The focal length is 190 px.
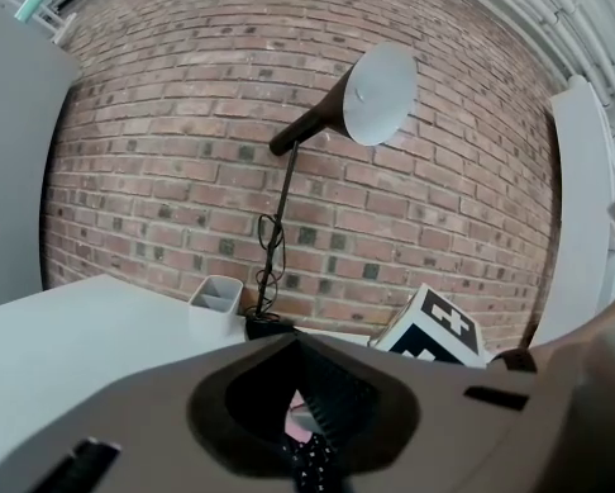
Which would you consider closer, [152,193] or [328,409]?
[328,409]

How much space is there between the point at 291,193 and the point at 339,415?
0.43 m

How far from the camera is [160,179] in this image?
408mm

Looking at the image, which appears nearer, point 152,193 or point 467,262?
point 152,193

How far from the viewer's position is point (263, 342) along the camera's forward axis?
91 mm

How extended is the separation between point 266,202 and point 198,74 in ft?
1.44

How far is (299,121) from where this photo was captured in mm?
322

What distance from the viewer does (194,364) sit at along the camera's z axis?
63mm

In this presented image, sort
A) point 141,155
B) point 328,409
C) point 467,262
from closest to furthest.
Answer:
1. point 328,409
2. point 141,155
3. point 467,262

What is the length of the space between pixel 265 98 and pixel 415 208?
488 mm

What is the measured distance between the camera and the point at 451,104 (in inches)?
17.48

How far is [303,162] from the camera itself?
436mm

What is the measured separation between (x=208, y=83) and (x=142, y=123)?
0.23 meters

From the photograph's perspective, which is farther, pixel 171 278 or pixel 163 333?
pixel 171 278

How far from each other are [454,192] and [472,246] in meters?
0.18

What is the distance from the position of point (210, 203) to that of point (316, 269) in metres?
0.31

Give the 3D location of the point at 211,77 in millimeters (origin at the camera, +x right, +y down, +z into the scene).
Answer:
(-256, -465, 381)

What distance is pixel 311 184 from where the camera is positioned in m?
0.45

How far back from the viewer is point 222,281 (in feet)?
1.46

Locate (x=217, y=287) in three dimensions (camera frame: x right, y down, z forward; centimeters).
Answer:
(-22.6, 10.3, 44.4)

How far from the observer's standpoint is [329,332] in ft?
1.58

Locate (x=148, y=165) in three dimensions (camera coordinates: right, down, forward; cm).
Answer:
(-43.2, -22.2, 39.9)

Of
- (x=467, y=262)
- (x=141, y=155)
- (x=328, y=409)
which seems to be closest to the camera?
(x=328, y=409)
